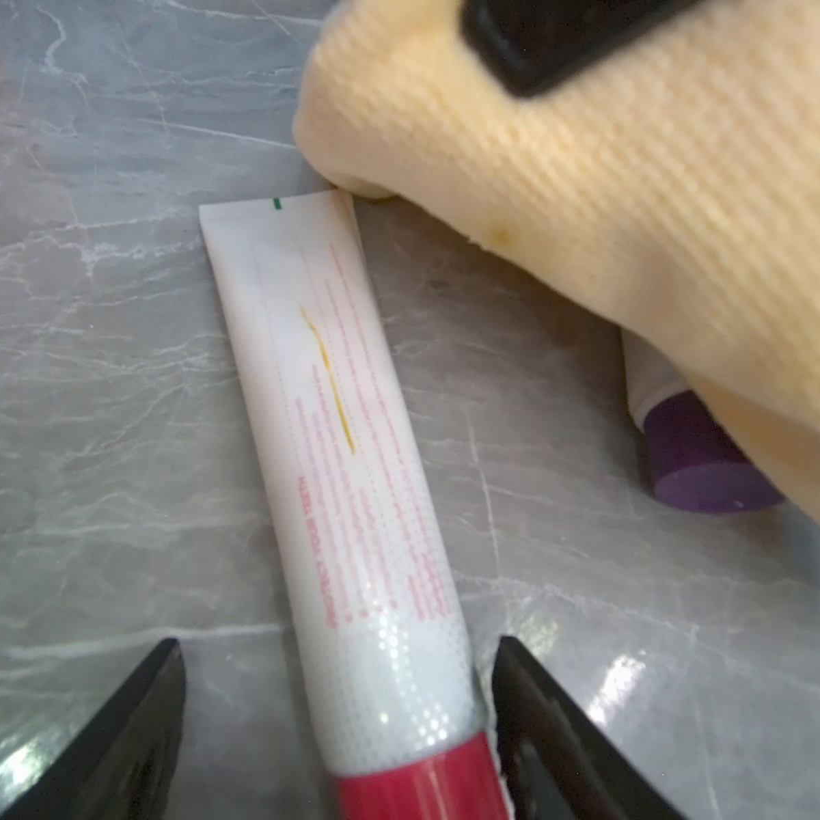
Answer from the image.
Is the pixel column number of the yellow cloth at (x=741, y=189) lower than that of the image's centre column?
no
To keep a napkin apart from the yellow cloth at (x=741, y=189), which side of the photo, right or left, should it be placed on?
left
